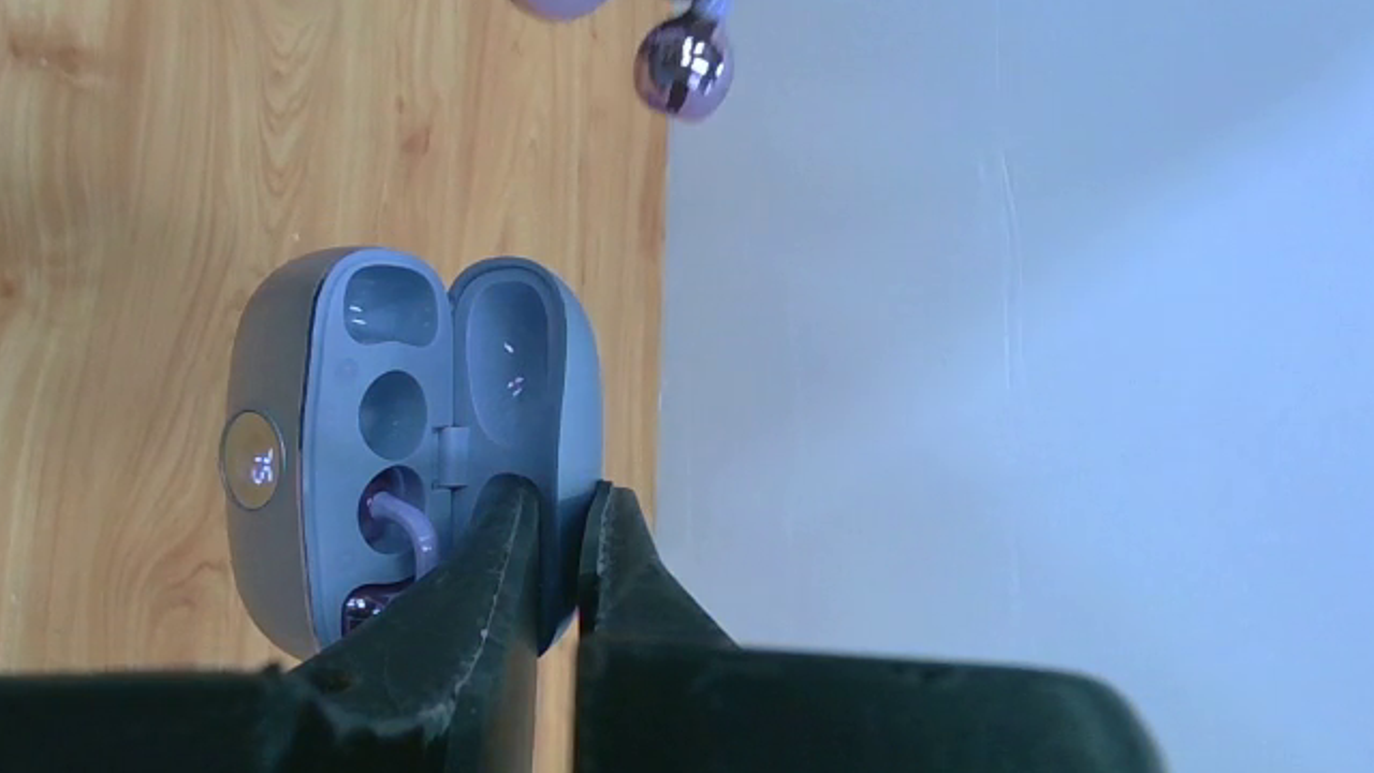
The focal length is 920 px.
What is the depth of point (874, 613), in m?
0.55
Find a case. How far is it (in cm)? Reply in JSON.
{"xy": [417, 385], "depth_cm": 13.9}
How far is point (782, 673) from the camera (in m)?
0.03
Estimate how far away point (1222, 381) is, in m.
0.46
